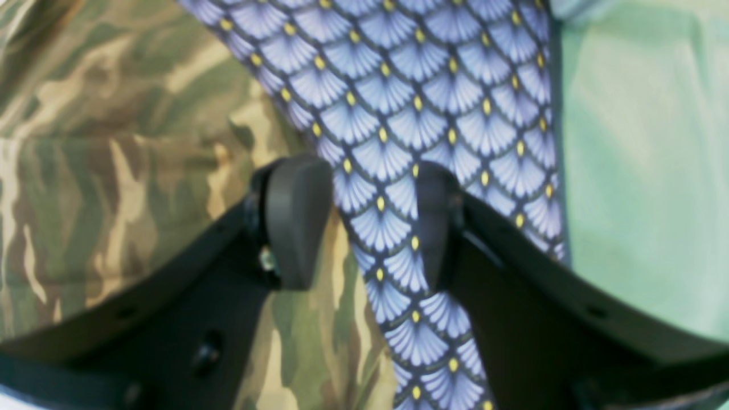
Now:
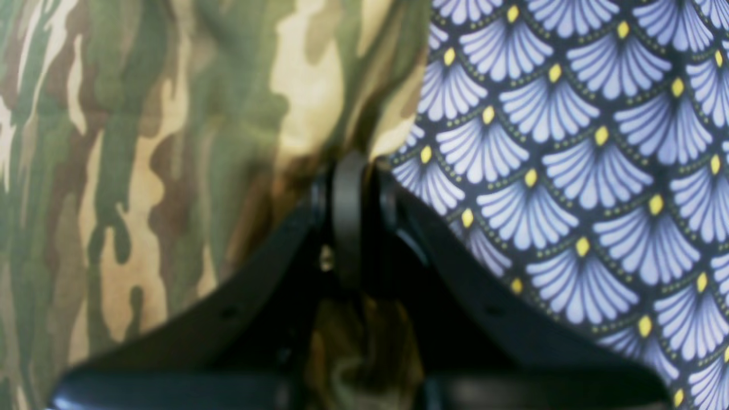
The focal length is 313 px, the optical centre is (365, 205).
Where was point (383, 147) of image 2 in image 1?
hidden
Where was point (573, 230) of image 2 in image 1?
[397, 316]
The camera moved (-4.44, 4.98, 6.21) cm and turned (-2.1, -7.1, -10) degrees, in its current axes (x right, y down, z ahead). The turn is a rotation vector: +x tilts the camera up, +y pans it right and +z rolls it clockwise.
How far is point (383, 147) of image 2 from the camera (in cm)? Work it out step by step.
Match in image 1: hidden, so can't triangulate
Depth ≈ 11.1 cm
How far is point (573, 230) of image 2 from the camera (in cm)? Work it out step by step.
Match in image 1: (397, 316)
Lens distortion: small
Corrected for the turn = (397, 316) rotated by (2.1, 7.1, 10) degrees = (417, 312)
Shift in x = 417 − 573 = -156 px
Pixels from centre = 417 − 365 = 52 px
Depth = (focal length × move right − pixels from centre × move ahead) ÷ shift = (313 × (-4.44) − 52 × 6.21) ÷ (-156) = (-1389.72 − 322.92) ÷ (-156) = -1712.64 ÷ (-156) = 11.0 cm
